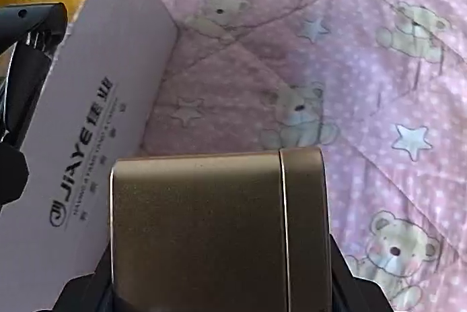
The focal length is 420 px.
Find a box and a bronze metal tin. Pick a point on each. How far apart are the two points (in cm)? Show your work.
Box: at (91, 147), depth ≈ 27.2 cm
Bronze metal tin: at (219, 248), depth ≈ 9.1 cm
Difference across the image ≈ 8.8 cm
Depth difference = 27.2 - 9.1 = 18.1 cm
Total distance = √(difference across the image² + depth difference²) = √(8.8² + 18.1²) = 20.1 cm
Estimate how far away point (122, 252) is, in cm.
9.4
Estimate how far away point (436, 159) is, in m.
0.260
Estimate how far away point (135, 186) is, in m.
0.097
